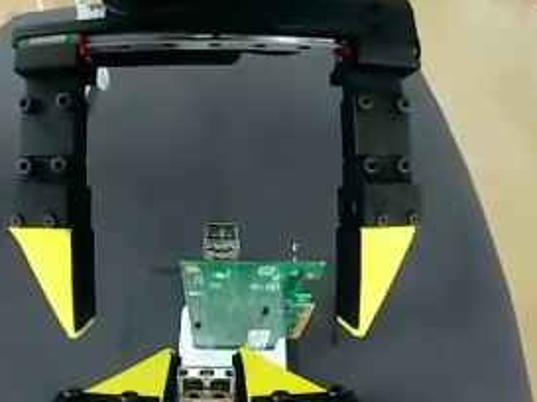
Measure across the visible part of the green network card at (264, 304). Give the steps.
Actual span: about 6.8 cm
Opposite edges: (185, 304), (313, 304)
Apparent span = 313 - 185 = 128 px
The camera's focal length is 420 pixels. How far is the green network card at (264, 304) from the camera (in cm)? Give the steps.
Depth = focal length * actual span / apparent span = 420 * 6.8 / 128 = 22.3 cm
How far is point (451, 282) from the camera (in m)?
0.33
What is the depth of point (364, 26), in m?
0.12
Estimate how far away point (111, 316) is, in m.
0.32
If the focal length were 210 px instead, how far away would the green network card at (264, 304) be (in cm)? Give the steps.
Depth = focal length * actual span / apparent span = 210 * 6.8 / 128 = 11.2 cm
